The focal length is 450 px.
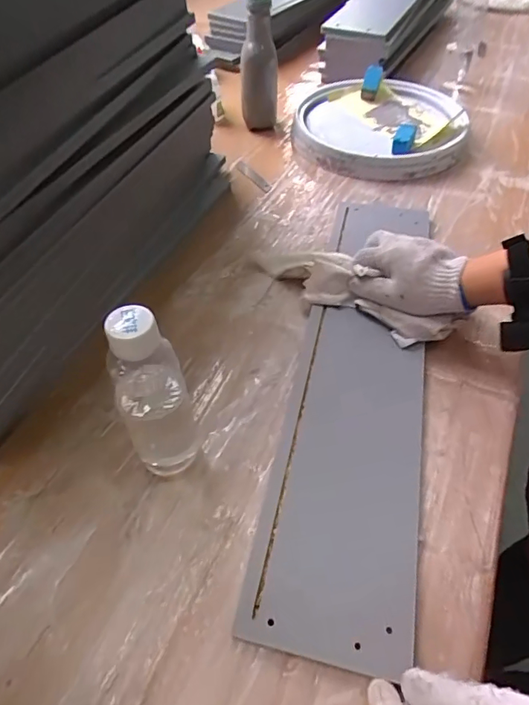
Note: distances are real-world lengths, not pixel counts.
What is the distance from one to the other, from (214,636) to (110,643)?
0.259 feet

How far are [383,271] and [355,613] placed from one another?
33.7cm

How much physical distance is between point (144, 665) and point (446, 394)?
0.363m

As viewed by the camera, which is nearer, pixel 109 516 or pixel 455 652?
pixel 455 652

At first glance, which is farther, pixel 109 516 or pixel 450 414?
pixel 450 414

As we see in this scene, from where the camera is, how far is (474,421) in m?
0.451

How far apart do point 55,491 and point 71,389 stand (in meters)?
0.119

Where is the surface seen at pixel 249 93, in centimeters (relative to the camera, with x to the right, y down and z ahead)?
(-2.9, -48.2, 84.2)

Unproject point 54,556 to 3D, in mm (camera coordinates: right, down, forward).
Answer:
(-176, 171, 379)

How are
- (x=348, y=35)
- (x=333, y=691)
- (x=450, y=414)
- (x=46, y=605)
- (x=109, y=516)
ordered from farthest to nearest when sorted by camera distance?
(x=348, y=35) → (x=450, y=414) → (x=109, y=516) → (x=46, y=605) → (x=333, y=691)

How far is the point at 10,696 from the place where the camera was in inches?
12.75

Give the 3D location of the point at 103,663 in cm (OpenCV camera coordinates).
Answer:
(-11.8, 22.8, 33.2)

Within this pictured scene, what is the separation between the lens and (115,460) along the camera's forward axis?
0.431 m

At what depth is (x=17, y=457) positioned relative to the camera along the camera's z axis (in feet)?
1.444

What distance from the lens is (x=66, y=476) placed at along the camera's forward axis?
1.395ft

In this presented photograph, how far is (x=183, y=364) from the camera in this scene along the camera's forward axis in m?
0.508

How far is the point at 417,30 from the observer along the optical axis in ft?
3.718

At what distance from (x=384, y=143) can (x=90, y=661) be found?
0.855 meters

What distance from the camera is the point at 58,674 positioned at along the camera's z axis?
1.083 ft

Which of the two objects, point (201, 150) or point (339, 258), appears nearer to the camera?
point (339, 258)

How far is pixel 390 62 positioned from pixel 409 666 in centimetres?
114.2

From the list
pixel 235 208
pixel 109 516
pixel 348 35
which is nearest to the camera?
pixel 109 516

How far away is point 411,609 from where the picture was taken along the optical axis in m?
0.343
